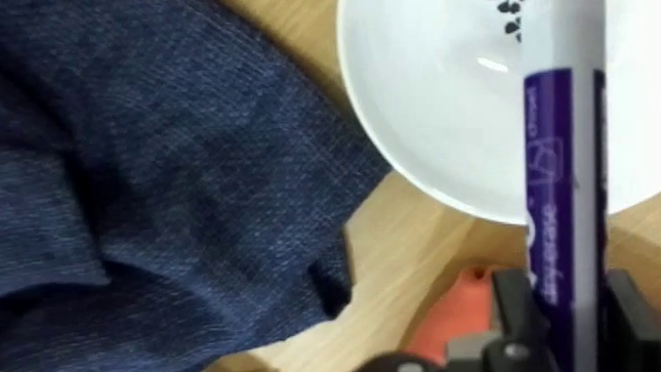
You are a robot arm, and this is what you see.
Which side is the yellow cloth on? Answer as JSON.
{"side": "left", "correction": "the cloth is dark blue, not yellow"}

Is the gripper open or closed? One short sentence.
The gripper is closed around the marker.

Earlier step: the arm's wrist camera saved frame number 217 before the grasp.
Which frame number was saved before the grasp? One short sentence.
Frame number 217 was saved before the grasp.

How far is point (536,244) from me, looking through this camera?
15.1 centimeters.

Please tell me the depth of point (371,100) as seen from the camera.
27.7 centimeters.

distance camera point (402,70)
29.4 centimeters.

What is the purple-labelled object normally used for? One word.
Writing

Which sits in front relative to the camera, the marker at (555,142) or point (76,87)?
The marker at (555,142).

